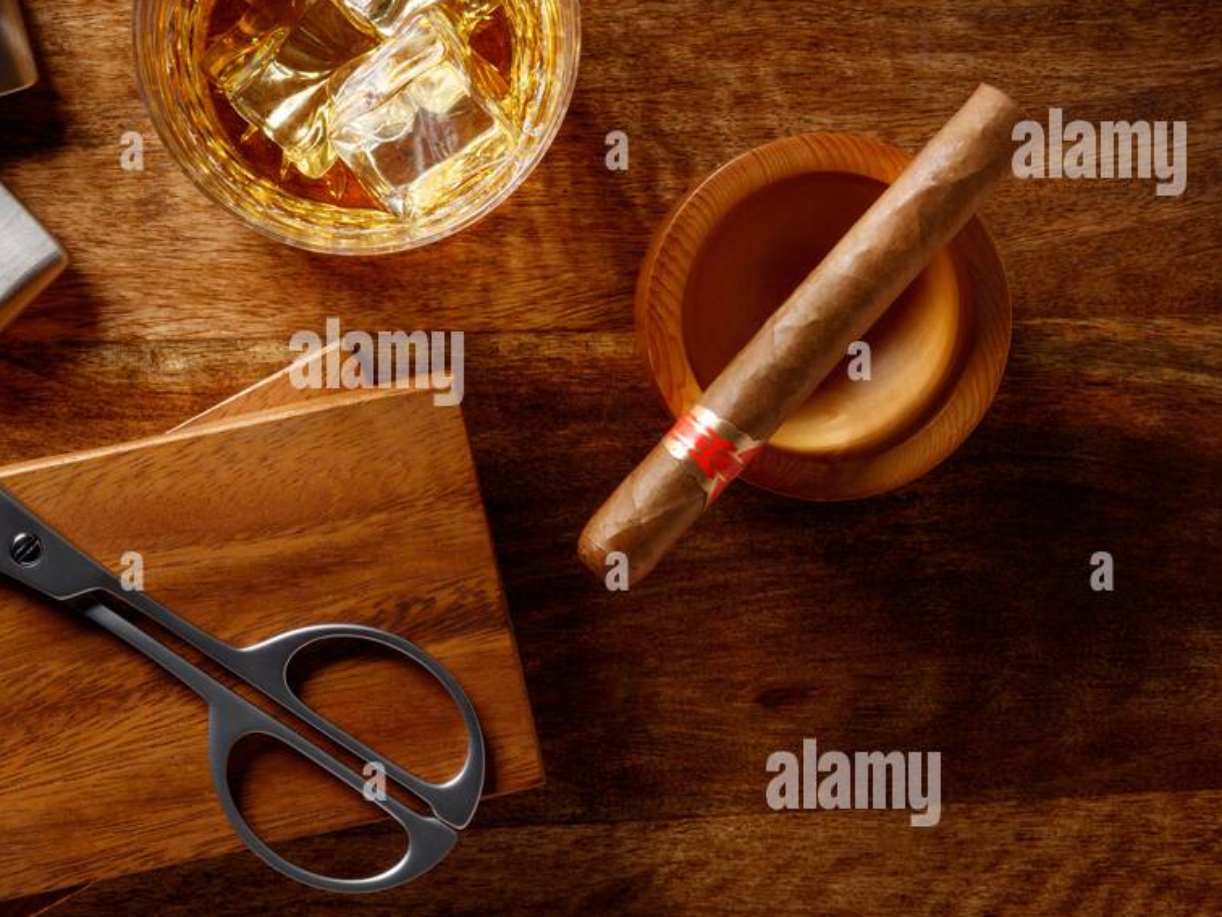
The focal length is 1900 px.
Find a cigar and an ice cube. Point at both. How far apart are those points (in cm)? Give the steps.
Cigar: at (804, 338), depth: about 40.4 cm
Ice cube: at (416, 112), depth: about 43.1 cm
Difference across the image: about 9.8 cm
Depth difference = 43.1 - 40.4 = 2.7 cm
Distance = sqrt(difference across the image^2 + depth difference^2) = sqrt(9.8^2 + 2.7^2) = 10.2 cm
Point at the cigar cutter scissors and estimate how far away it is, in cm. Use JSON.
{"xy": [63, 574], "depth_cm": 41.8}
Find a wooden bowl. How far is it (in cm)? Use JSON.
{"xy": [770, 261], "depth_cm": 43.8}
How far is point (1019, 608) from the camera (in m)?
0.471
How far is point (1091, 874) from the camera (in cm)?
47.4
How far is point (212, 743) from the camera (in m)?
0.424
